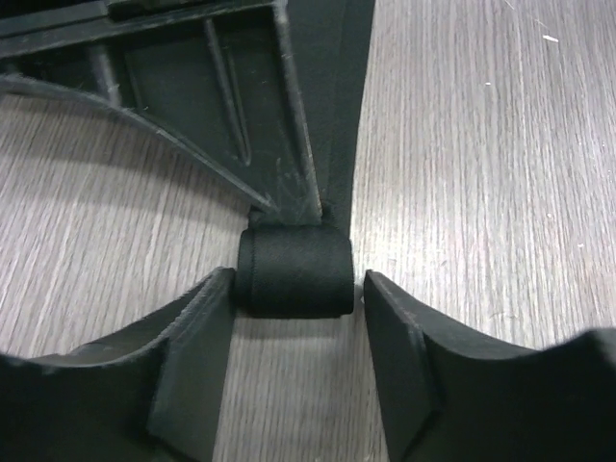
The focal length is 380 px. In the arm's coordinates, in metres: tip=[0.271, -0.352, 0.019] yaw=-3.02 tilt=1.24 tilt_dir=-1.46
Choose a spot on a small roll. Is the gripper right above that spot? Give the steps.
Small roll: pixel (294, 269)
Where the gripper would land: (300, 279)
Gap right in the image ~ -0.002 m
Gap up in the image ~ -0.001 m
Image right, in the arm's axes = (cos(yaw), sin(yaw)) = (cos(-3.02), sin(-3.02)) = (-0.993, -0.121)
Image up, in the arm's axes = (-sin(yaw), cos(yaw)) = (0.121, -0.993)
Move = gap right * image right + gap up * image up = -0.002 * (-0.993, -0.121) + (-0.001) * (0.121, -0.993) = (0.002, 0.001) m
Target = tip + move = (0.271, -0.352) + (0.002, 0.001) = (0.273, -0.351) m
Distance to move = sqrt(0.002**2 + 0.001**2) = 0.002 m
Lined up (within 0.02 m)? 0.002 < 0.02, so yes
